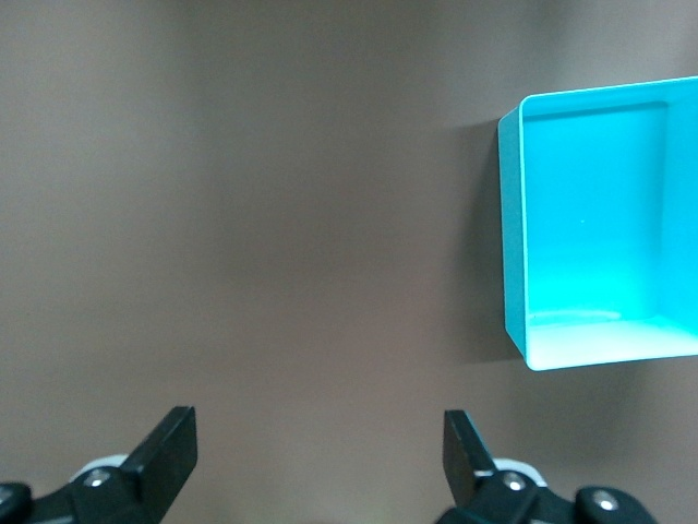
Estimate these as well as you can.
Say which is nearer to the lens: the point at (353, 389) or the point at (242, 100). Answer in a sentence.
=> Of the point at (353, 389) and the point at (242, 100), the lower depth value goes to the point at (242, 100).
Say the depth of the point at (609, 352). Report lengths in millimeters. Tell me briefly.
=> The camera depth at the point at (609, 352) is 530 mm.
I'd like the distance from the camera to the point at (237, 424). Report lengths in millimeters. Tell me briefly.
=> The camera depth at the point at (237, 424) is 641 mm.
